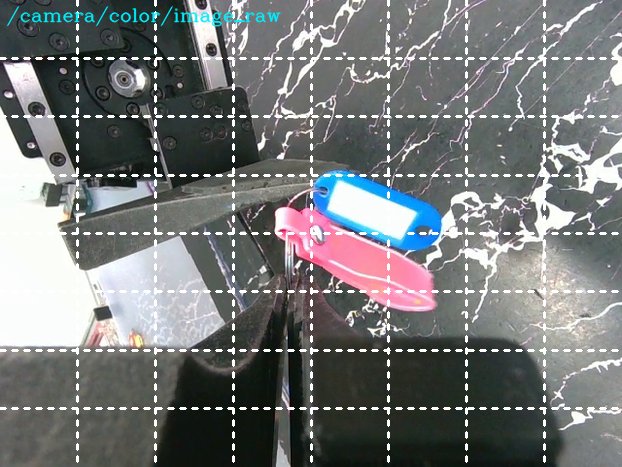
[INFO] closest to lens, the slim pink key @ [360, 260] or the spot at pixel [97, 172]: the slim pink key @ [360, 260]
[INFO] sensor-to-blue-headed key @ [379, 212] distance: 14.3 cm
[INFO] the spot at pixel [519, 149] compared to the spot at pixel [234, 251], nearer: the spot at pixel [519, 149]
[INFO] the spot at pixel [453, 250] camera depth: 27.3 cm
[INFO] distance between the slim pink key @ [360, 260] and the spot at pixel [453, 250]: 15.0 cm
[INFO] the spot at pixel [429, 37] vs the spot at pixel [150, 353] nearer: the spot at pixel [150, 353]
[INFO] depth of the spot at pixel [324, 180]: 14.1 cm
